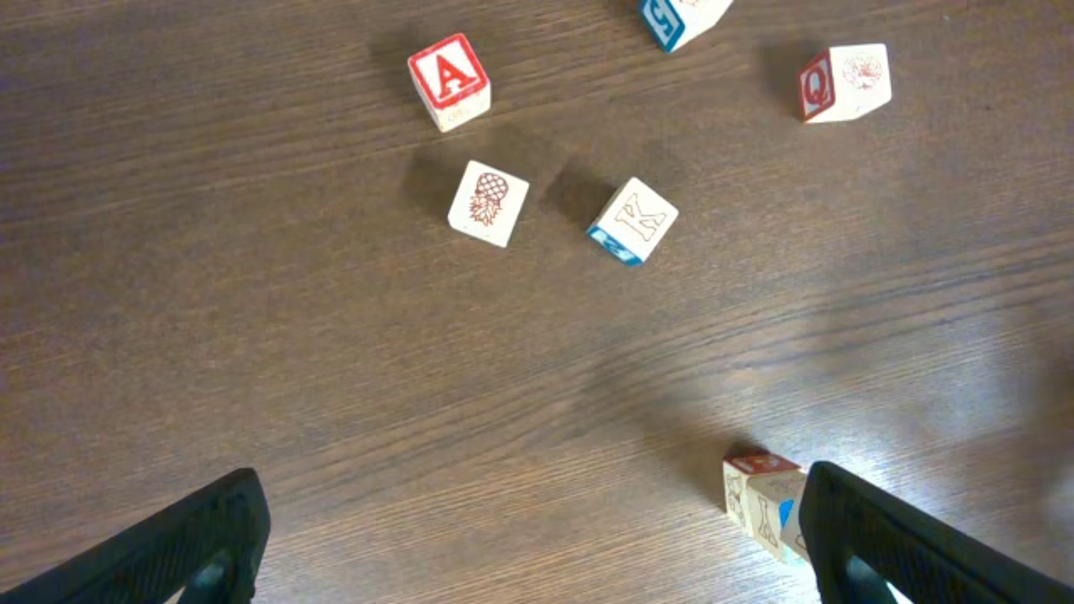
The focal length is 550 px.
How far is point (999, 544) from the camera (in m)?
0.310
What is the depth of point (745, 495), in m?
0.269
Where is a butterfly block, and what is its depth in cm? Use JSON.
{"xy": [448, 76], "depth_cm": 26.1}
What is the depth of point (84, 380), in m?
0.271
